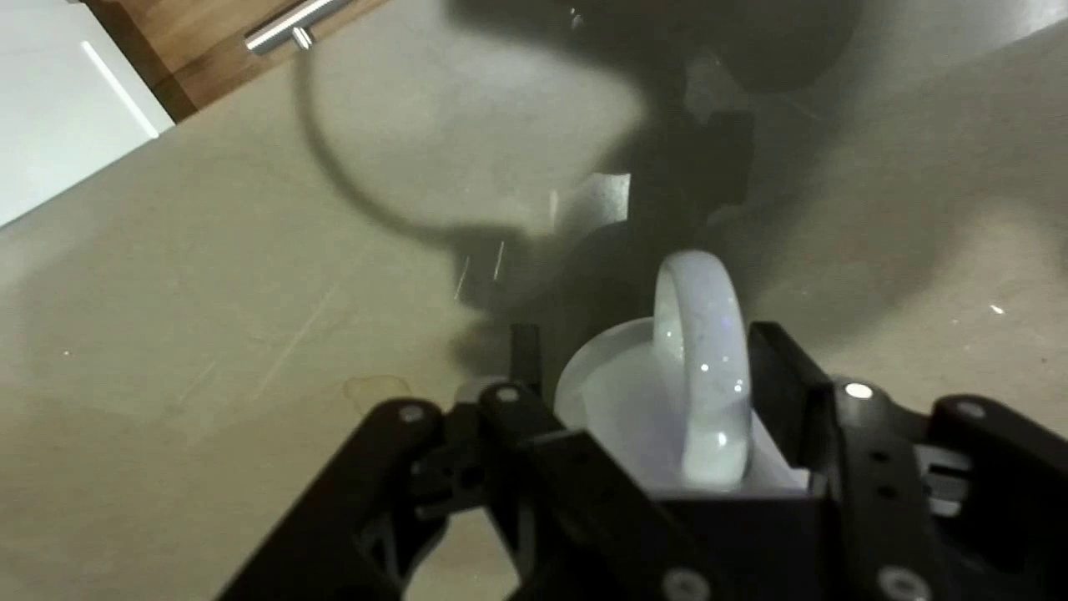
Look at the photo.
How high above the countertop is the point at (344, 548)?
5.4 inches

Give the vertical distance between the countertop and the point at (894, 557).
5.6 inches

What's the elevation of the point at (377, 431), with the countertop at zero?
4.3 inches

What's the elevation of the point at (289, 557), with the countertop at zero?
5.5 inches

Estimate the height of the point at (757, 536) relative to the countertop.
5.2 inches

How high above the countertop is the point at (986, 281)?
0.0 inches

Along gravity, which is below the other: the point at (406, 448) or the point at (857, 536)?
the point at (406, 448)

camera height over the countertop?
7.6 inches

